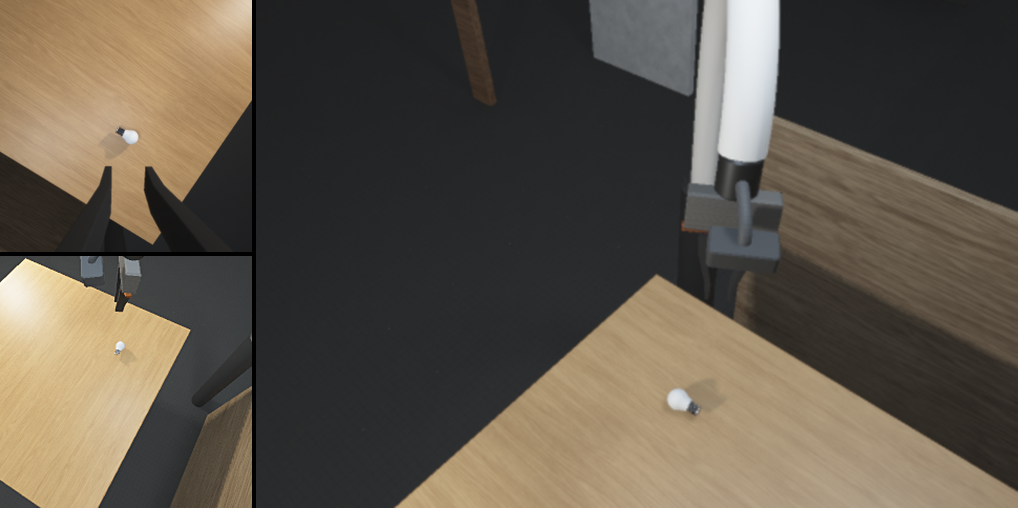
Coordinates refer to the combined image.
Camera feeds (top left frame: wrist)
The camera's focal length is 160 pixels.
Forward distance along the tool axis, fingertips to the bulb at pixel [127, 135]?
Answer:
22.5 cm
